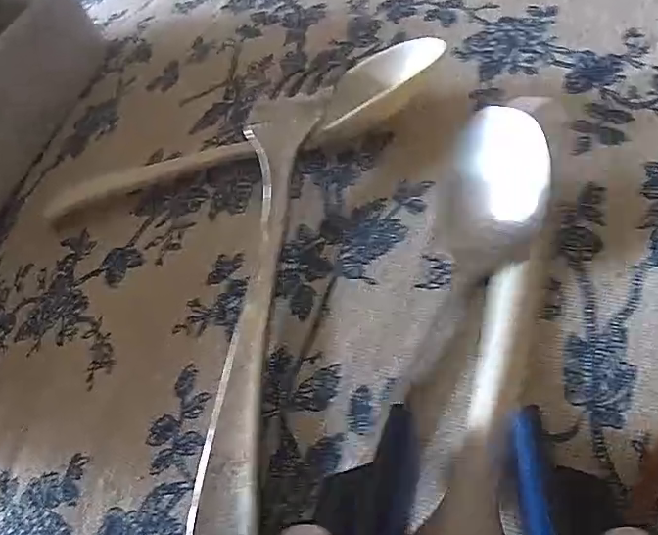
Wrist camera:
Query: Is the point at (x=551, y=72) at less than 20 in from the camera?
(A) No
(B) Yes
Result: (B) Yes
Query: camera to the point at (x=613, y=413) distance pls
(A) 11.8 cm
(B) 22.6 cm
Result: (A) 11.8 cm
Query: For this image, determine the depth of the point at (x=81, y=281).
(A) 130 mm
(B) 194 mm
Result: (B) 194 mm
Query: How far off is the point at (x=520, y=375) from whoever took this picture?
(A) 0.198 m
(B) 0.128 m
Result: (B) 0.128 m
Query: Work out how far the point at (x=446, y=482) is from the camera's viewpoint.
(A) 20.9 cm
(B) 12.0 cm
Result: (B) 12.0 cm
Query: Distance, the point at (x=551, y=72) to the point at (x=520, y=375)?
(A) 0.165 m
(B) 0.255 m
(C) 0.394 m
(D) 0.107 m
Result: (D) 0.107 m
